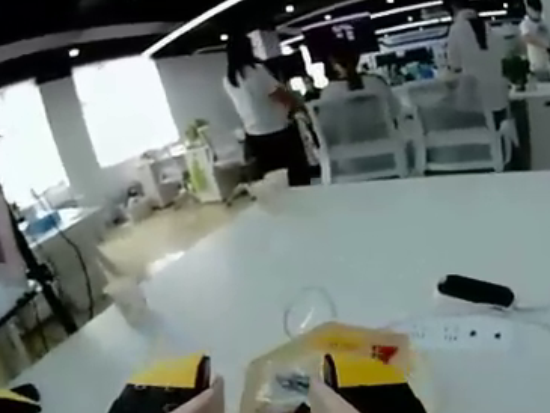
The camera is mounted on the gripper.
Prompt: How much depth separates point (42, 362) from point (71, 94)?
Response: 3.44 meters, approximately.

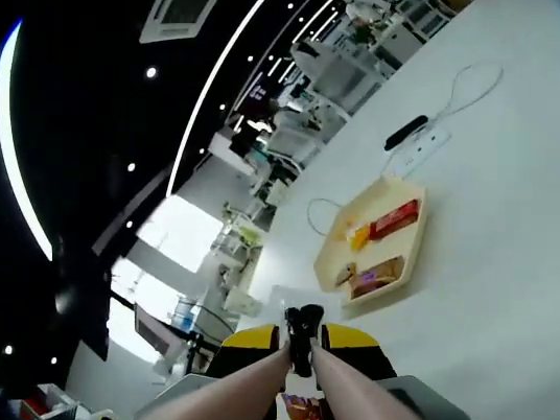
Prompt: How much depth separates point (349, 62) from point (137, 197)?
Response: 2.46 meters, approximately.

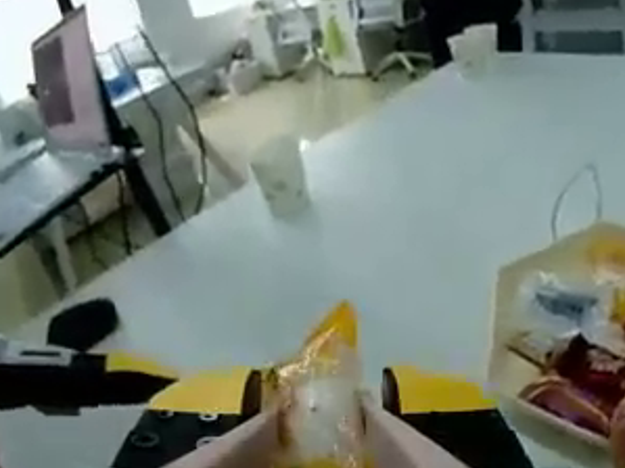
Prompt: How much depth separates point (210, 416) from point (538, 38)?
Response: 1.43 meters, approximately.

